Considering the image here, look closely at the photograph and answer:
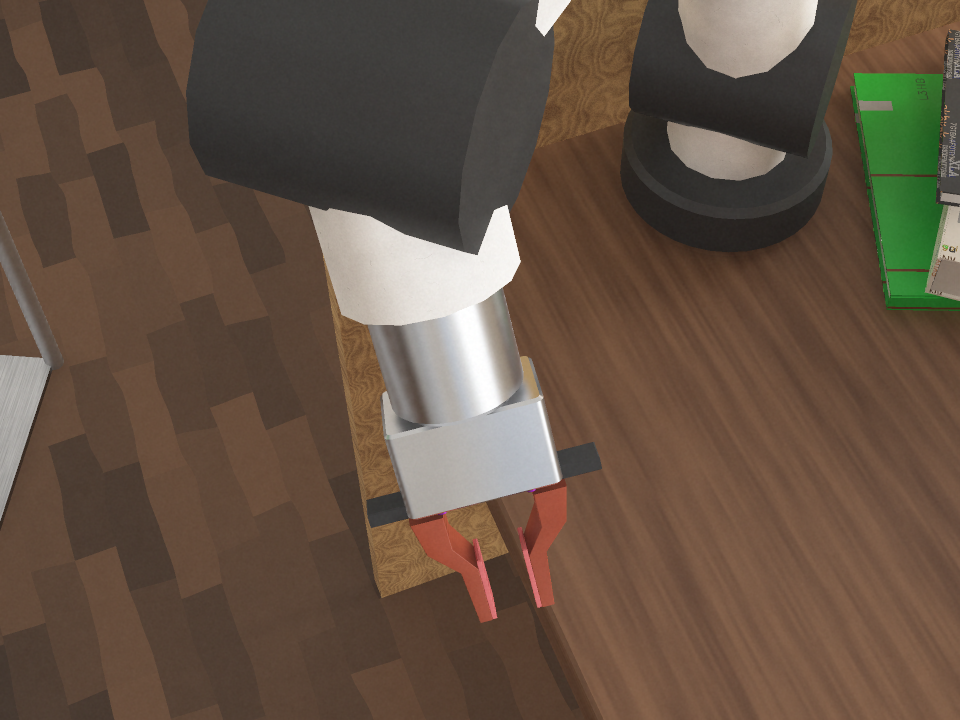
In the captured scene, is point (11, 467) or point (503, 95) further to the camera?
point (11, 467)

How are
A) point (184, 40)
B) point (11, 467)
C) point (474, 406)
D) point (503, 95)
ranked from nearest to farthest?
point (503, 95) < point (474, 406) < point (11, 467) < point (184, 40)

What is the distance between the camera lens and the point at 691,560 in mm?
689

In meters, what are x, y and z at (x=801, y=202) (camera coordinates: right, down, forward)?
(0.170, -0.083, 0.776)

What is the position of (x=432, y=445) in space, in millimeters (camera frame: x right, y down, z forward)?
(-17, 31, 526)

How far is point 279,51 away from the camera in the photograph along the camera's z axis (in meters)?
0.45

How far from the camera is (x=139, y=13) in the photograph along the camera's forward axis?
1804 mm

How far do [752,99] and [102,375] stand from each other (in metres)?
0.94

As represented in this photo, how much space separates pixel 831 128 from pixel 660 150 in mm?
121

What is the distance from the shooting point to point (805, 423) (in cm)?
73.2

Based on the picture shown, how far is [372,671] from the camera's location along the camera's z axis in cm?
130.1

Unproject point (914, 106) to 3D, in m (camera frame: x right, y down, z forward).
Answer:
(0.249, -0.145, 0.842)

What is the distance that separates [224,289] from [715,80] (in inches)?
36.27

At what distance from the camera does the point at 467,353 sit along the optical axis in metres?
0.51

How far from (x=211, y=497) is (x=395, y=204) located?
99.3 cm

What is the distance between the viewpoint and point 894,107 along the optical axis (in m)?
0.84

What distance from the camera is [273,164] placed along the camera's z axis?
1.527ft

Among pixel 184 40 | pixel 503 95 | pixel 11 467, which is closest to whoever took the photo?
pixel 503 95

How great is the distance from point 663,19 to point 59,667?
0.87 metres

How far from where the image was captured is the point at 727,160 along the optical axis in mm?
768

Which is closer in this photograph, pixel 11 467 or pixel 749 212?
pixel 749 212

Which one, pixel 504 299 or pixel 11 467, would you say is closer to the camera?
pixel 504 299

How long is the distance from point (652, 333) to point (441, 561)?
0.815 ft
